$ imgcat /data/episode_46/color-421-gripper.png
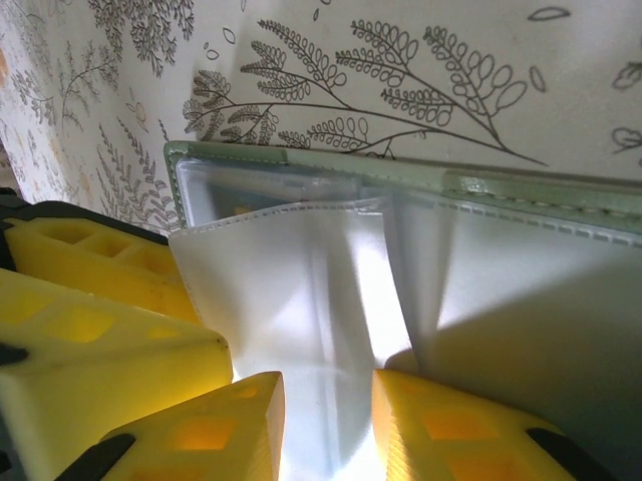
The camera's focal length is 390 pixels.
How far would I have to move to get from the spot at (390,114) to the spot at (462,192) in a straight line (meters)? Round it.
A straight line from the spot at (390,114) to the spot at (462,192) would be 0.02 m long.
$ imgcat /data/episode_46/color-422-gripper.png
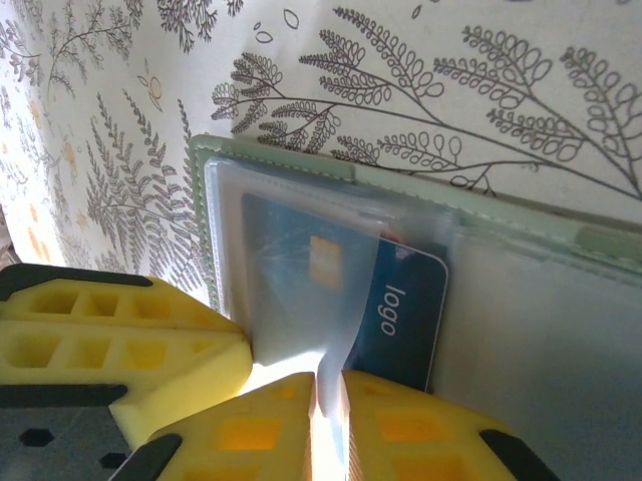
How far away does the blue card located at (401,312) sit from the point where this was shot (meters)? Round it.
The blue card located at (401,312) appears at a camera distance of 0.08 m.
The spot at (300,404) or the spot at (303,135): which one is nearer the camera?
Of the spot at (300,404) and the spot at (303,135), the shallower in depth is the spot at (300,404).
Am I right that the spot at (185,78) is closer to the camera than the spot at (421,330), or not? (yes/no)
No
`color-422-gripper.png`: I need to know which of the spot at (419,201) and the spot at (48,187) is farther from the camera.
Between the spot at (419,201) and the spot at (48,187), the greater distance from the camera belongs to the spot at (48,187).
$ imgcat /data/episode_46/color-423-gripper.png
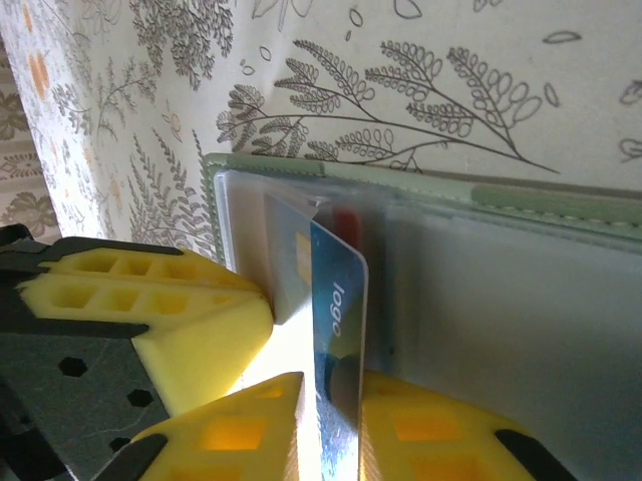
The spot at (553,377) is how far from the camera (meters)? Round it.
Seen from the camera, the spot at (553,377) lies at a depth of 0.07 m.
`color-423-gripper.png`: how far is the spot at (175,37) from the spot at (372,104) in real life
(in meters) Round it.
In the real scene, the spot at (372,104) and the spot at (175,37) are separated by 0.10 m, point to point.
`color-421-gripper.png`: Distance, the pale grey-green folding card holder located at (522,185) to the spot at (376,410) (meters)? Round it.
The distance of the pale grey-green folding card holder located at (522,185) from the spot at (376,410) is about 0.06 m.
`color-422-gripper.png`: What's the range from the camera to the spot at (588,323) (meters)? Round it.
From the look of it, the spot at (588,323) is 0.06 m from the camera.
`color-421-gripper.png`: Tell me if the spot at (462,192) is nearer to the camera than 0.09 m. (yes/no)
Yes
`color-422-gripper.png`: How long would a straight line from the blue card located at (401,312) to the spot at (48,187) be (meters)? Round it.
Between the blue card located at (401,312) and the spot at (48,187), the distance is 0.30 m.
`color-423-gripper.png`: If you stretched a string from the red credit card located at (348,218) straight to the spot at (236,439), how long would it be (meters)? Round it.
As the crow flies, the red credit card located at (348,218) to the spot at (236,439) is 0.05 m.
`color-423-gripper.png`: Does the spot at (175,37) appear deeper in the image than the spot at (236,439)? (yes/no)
Yes
